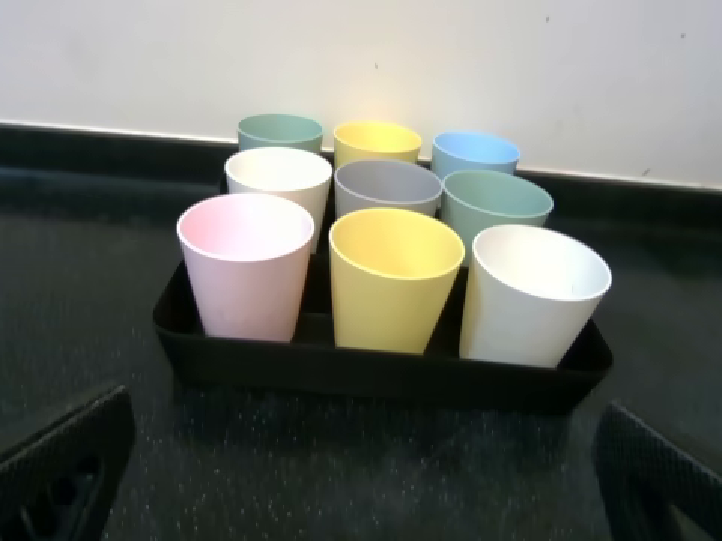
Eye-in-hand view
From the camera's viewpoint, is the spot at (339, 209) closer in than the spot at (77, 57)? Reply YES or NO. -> YES
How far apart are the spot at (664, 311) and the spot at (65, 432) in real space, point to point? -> About 17.3 inches.
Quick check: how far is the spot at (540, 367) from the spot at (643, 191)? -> I get 12.5 inches.
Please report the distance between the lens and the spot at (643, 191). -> Roughly 19.5 inches.
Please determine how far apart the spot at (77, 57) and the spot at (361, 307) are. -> Approximately 15.8 inches.
